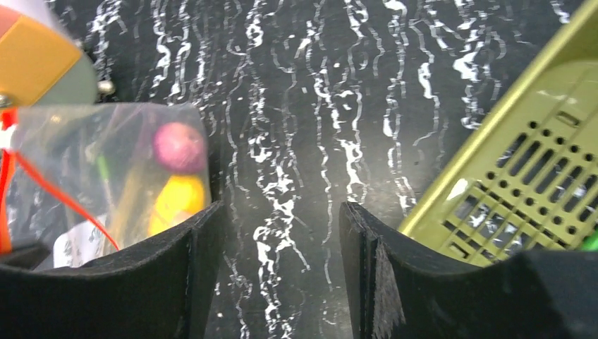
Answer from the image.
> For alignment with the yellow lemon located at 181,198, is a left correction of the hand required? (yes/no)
yes
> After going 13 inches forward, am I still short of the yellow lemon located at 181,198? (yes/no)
no
